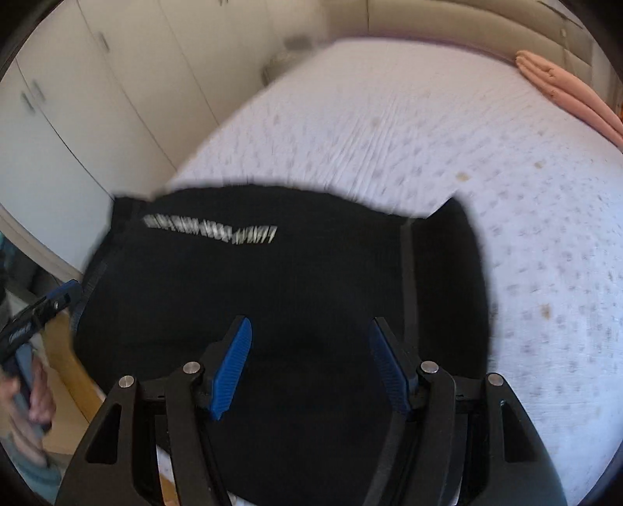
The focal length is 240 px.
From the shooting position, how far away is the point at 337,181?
0.320m

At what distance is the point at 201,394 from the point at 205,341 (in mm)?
94

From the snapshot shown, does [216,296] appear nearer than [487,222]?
Yes

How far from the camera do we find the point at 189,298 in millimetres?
163

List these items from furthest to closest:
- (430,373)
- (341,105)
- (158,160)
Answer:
(158,160) > (341,105) > (430,373)

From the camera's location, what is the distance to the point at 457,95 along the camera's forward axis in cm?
41.2

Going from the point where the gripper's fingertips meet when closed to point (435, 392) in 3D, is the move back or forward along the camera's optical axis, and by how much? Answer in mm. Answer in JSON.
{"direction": "back", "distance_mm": 68}

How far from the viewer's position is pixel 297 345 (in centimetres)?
15.2

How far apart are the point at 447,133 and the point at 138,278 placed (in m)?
0.501

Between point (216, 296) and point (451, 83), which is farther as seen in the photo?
point (451, 83)

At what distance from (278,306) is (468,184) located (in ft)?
1.009

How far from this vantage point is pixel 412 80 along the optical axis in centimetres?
47.6

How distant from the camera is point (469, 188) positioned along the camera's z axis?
10.75 inches

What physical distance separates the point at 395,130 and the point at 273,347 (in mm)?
395

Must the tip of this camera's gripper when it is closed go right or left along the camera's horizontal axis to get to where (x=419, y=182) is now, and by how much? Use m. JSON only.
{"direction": "right", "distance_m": 0.149}

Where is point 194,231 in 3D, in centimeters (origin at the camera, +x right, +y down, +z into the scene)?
(-10.1, -2.5, 19.1)

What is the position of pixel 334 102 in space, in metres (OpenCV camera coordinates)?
(0.053, -0.352, 0.451)

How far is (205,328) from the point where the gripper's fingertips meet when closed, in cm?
8.0

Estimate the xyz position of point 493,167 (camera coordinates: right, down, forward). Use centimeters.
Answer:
(29.8, -15.1, 28.3)

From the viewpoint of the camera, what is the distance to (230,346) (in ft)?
0.296

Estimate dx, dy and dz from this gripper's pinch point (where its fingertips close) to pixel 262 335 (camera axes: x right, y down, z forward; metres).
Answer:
(-0.033, 0.014, 0.024)

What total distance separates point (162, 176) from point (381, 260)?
114.6cm

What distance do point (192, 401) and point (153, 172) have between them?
3.820 feet

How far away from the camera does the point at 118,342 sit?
0.489 feet

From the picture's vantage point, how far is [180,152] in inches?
38.71

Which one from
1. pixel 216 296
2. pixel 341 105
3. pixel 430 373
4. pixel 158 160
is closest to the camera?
pixel 430 373

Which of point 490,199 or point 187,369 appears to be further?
point 490,199
